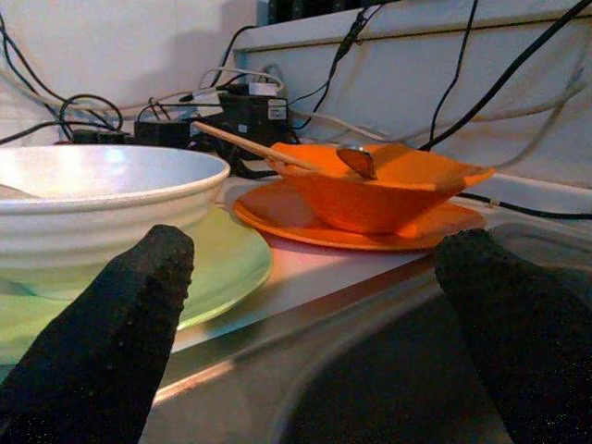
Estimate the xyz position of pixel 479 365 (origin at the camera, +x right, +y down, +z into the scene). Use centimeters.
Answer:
(4.0, 3.2, 8.1)

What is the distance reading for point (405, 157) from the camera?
16.04 inches

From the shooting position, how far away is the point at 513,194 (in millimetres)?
429

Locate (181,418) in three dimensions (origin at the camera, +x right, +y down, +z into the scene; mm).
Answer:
(-43, 74, 137)

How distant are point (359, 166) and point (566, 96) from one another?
0.885 feet

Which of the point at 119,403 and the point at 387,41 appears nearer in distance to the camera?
the point at 119,403

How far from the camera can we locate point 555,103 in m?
0.368

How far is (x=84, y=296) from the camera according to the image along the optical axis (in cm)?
6.6

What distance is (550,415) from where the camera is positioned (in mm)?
63

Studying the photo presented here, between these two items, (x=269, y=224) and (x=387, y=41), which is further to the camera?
(x=387, y=41)

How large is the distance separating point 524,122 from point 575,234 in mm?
131

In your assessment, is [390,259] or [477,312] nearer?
[477,312]

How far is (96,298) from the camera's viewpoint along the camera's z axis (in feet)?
0.212

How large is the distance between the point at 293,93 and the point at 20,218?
0.632 m

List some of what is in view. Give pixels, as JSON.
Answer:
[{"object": "orange bowl", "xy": [388, 190]}]

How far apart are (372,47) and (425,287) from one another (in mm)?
413

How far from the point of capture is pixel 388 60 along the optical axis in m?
0.525

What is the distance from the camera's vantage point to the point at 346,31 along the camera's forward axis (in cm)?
56.2
